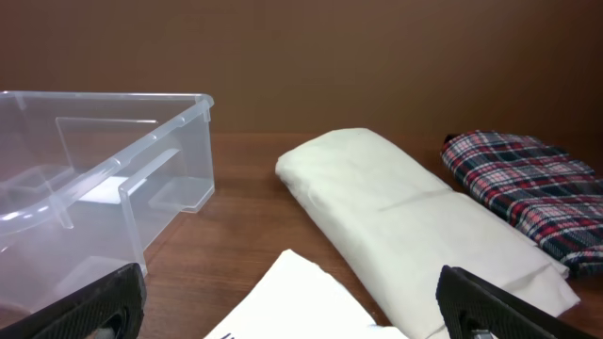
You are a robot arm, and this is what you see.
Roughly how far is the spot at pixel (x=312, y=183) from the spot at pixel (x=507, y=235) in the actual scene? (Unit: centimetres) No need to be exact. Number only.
21
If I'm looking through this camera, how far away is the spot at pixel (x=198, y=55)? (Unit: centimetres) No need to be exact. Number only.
56
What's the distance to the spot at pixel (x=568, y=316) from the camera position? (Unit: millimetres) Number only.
261
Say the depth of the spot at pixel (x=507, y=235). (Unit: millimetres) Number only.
294
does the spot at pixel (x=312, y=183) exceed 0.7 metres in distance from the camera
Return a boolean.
false
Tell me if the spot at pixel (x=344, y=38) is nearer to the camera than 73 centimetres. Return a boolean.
true
